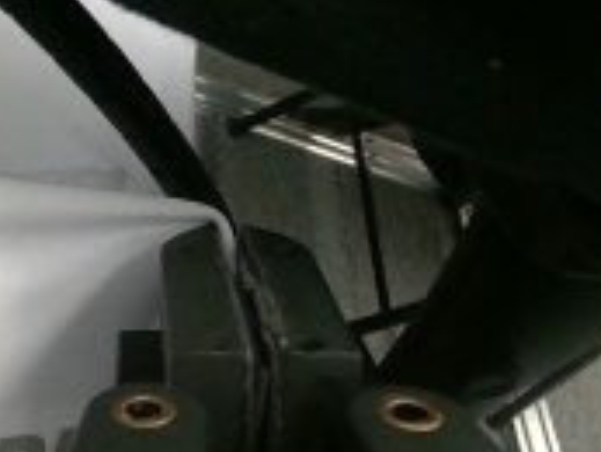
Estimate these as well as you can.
The distance separating the surface at (574, 304) and the surface at (182, 450) is roughly 24.7 centimeters.
The surface at (567, 370) appears at a camera distance of 33.5 centimeters.
Between the surface at (192, 377) and the surface at (574, 304), the one closer to the camera is the surface at (192, 377).
As for the surface at (394, 213) and the surface at (182, 450), the farther away is the surface at (394, 213).
The surface at (321, 210) sits 123.4 centimeters from the camera.
Going straight from the surface at (557, 325) to the surface at (192, 377) covers 24.5 centimeters.
